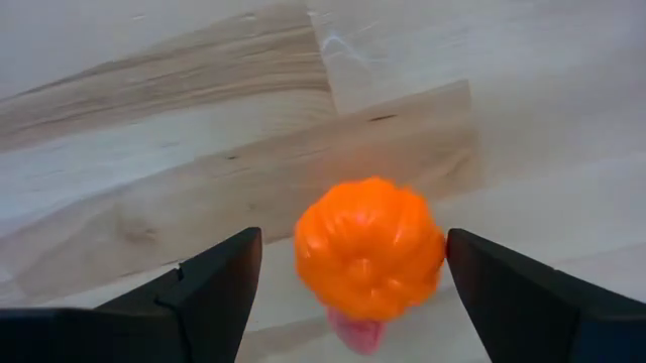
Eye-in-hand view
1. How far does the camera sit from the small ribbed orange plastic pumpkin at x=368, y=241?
Looks like 96 mm.
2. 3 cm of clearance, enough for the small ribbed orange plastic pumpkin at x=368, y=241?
no
